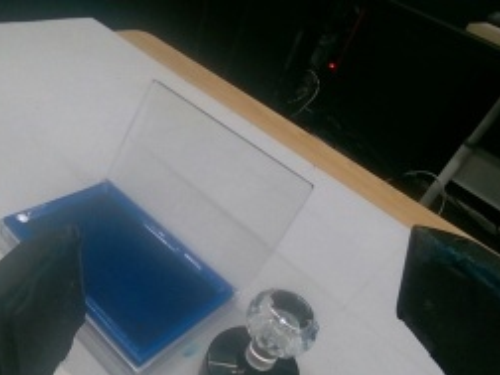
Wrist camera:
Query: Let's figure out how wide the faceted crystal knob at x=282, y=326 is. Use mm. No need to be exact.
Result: 32 mm
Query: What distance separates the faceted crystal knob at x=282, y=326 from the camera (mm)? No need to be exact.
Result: 195 mm
